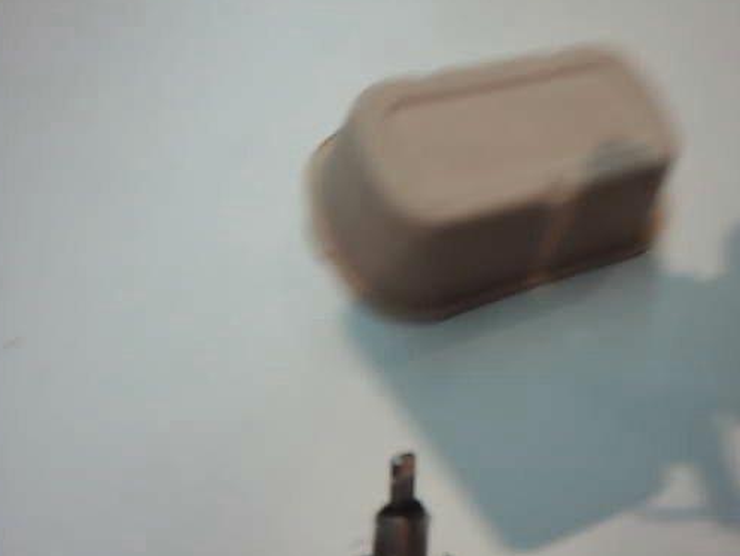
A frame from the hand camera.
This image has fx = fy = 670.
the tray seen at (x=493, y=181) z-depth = 29.2 centimetres.
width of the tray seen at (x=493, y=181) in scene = 10.8 centimetres.
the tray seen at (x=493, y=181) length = 17.5 centimetres.
